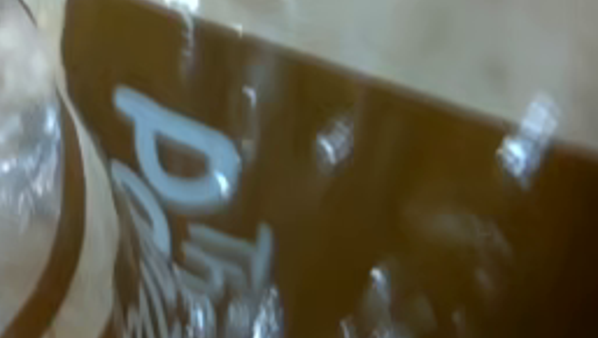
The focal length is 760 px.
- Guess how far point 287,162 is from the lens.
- Around 10.0 cm.
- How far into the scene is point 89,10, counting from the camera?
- It's 10.7 cm away.
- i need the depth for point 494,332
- The depth is 9.7 cm.
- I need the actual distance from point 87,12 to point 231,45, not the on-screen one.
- I get 2.5 cm.
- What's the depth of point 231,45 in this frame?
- I'd estimate 9.9 cm.
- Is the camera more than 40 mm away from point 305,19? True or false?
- true
